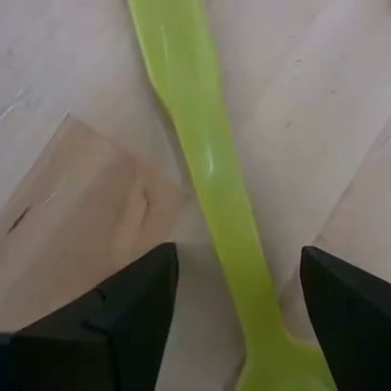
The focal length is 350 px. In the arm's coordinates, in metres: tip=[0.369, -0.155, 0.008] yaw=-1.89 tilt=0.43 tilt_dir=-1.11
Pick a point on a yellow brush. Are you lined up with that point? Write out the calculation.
Yellow brush: at (210, 163)
Spot straight below the gripper: (231, 257)
Error right in the image ≈ -0.007 m
Error up in the image ≈ 0.029 m
Image right, in the arm's axes = (cos(yaw), sin(yaw)) = (cos(-1.89), sin(-1.89)) = (-0.314, -0.949)
Image up, in the arm's axes = (-sin(yaw), cos(yaw)) = (0.949, -0.314)
Move = error right · image right + error up · image up = -0.007 · (-0.314, -0.949) + 0.029 · (0.949, -0.314) = (0.030, -0.002) m
Target = tip + move = (0.369, -0.155) + (0.030, -0.002) = (0.399, -0.157) m
Length of the move = √(0.030² + (-0.002)²) = 0.030 m
Lined up (within 0.02 m)? 0.030 ≥ 0.02, so no
